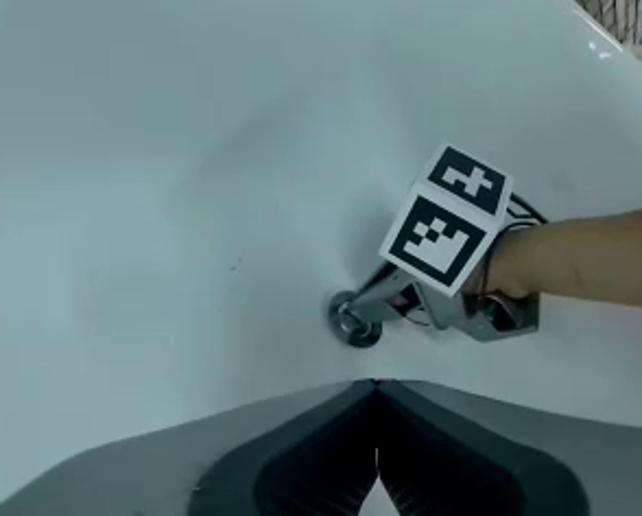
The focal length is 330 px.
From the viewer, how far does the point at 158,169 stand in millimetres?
273

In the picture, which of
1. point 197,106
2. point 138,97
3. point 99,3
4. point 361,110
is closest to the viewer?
point 99,3

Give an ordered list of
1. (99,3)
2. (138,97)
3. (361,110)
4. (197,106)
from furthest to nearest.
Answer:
(361,110) → (197,106) → (138,97) → (99,3)

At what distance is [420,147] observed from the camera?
0.371m

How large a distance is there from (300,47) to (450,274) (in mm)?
251

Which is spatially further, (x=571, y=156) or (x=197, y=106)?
(x=571, y=156)

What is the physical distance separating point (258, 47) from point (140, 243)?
0.663 ft

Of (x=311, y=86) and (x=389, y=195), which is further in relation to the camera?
(x=389, y=195)

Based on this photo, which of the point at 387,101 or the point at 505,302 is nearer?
the point at 505,302

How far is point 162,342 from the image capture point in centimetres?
28.0

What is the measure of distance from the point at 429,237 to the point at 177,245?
0.213m

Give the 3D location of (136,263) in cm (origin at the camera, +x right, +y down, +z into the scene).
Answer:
(-15.6, 0.8, 26.6)

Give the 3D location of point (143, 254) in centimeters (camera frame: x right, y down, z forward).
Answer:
(-15.1, 0.0, 26.9)

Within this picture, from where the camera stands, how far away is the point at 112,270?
0.255 meters

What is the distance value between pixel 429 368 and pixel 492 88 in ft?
1.145

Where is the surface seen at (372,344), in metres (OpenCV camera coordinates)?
(0.054, 0.094, 0.352)

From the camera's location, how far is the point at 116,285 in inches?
10.17

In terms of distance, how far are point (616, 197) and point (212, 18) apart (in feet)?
1.642

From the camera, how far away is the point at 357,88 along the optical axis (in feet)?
1.105

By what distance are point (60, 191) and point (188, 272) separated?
12.5 centimetres

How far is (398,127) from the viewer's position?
14.45 inches

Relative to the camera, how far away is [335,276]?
361 mm

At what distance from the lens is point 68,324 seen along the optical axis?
9.44 inches
